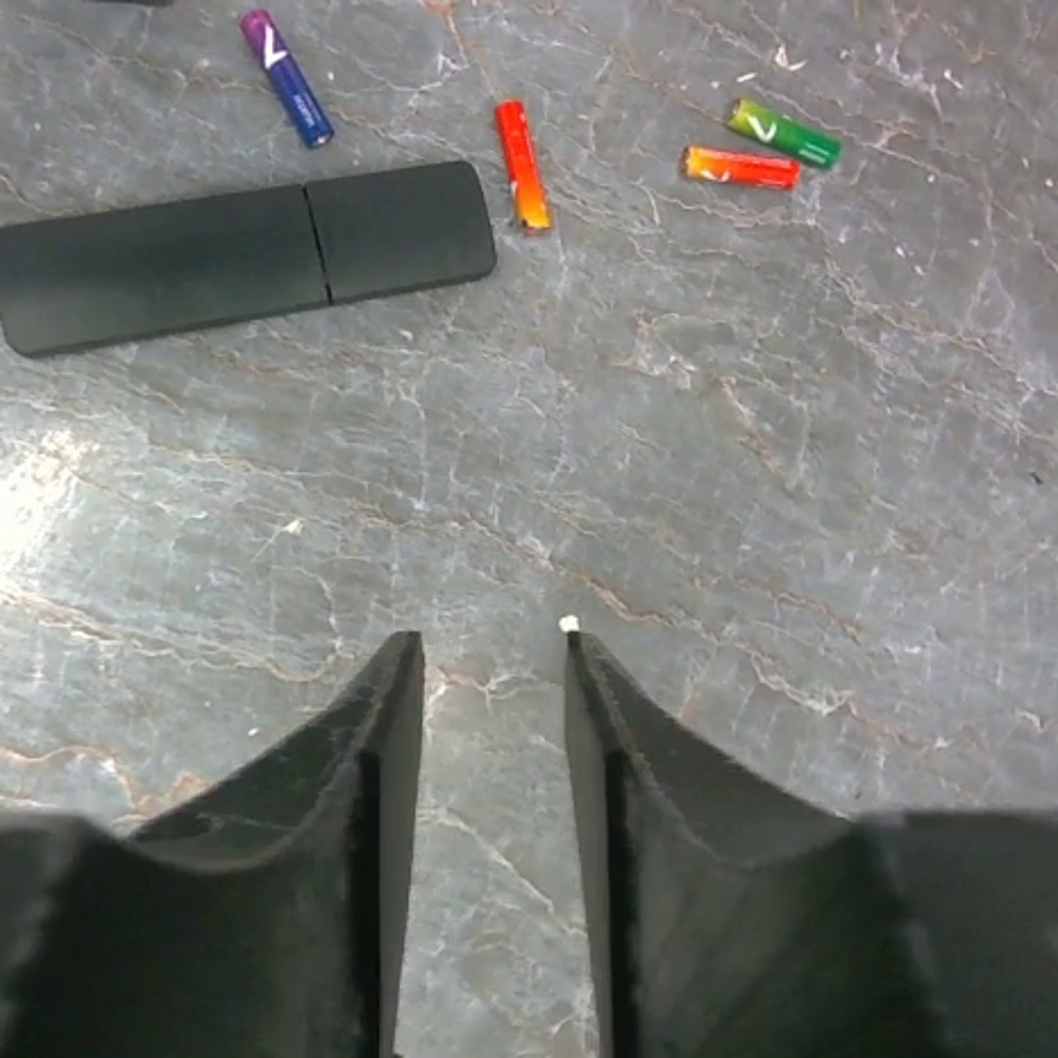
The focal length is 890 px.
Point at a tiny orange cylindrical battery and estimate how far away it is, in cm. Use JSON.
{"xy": [532, 203], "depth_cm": 29.5}
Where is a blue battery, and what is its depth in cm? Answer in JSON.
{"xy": [269, 46], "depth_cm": 27.6}
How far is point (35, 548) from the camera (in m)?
0.27
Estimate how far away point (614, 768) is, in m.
0.09
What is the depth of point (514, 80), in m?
0.30
